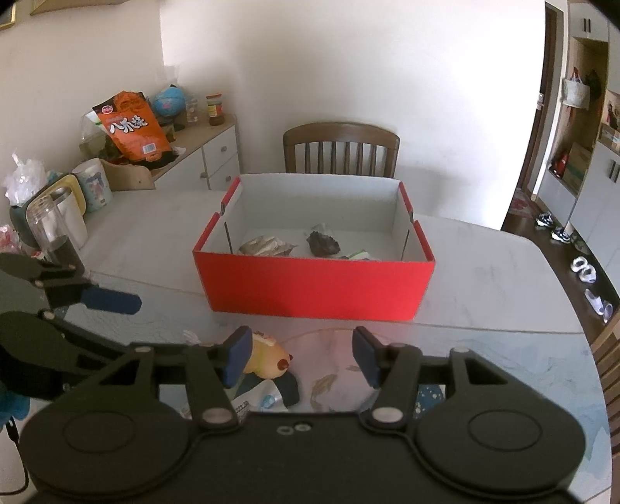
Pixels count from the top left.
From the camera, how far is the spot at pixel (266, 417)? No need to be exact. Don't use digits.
Fifty-seven millimetres
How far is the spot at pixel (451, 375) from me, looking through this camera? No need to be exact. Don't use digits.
Seventy-three millimetres
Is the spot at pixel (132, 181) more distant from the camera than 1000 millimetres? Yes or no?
No
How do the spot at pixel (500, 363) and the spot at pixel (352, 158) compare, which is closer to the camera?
The spot at pixel (500, 363)
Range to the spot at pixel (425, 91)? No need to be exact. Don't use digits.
Eight hundred ninety-nine millimetres
